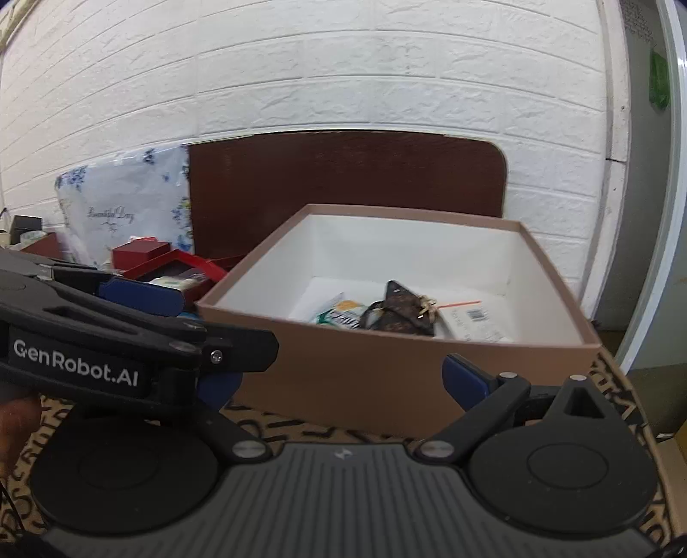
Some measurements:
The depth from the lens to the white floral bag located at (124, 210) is 51.3 centimetres.
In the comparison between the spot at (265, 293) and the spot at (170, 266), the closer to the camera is the spot at (265, 293).
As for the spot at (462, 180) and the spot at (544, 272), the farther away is the spot at (462, 180).
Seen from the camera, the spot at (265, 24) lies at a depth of 36.6 centimetres.
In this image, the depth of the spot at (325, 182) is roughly 42.9 centimetres.
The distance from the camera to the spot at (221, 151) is 43.6 centimetres.
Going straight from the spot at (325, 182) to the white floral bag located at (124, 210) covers 41.7 centimetres.
